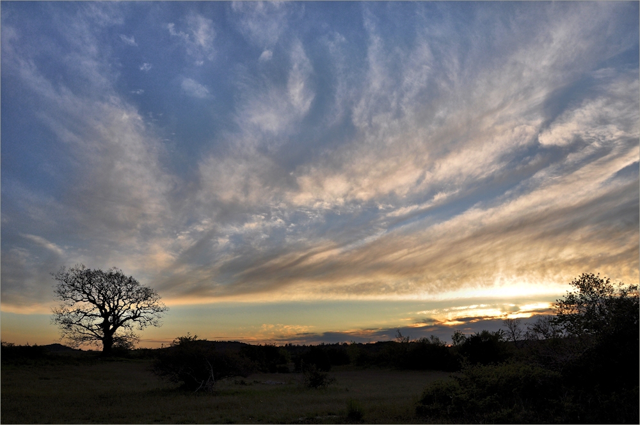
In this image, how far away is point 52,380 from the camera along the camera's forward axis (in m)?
29.1

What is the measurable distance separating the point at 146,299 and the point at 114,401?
3409 centimetres

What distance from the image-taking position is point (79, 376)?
3316 cm

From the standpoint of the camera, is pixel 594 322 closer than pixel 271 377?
Yes

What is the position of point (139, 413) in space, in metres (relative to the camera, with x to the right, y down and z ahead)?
(-7.84, 8.76, 16.33)

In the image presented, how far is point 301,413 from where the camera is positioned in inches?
655

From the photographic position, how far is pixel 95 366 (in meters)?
41.8

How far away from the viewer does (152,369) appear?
25172 millimetres

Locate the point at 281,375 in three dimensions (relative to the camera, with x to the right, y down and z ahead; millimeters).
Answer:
(-4882, 20881, 48094)

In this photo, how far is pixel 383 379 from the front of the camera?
1639 inches

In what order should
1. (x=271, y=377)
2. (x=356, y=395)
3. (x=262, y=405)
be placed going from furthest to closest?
(x=271, y=377) > (x=356, y=395) > (x=262, y=405)

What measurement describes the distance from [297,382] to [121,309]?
3049cm

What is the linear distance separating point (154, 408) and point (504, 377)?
1582cm

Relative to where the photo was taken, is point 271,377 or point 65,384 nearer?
point 65,384

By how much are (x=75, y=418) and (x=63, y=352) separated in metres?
45.0

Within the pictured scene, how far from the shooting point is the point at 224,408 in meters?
18.4

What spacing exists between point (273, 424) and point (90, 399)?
12161mm

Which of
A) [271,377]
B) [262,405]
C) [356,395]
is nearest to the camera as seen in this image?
[262,405]

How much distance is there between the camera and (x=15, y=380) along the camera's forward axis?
90.2 feet

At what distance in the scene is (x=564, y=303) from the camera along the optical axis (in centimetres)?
1769

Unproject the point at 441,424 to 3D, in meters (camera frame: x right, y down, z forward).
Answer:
(4.50, 7.86, 13.91)

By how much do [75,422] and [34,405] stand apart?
5.53m

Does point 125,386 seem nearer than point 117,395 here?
No
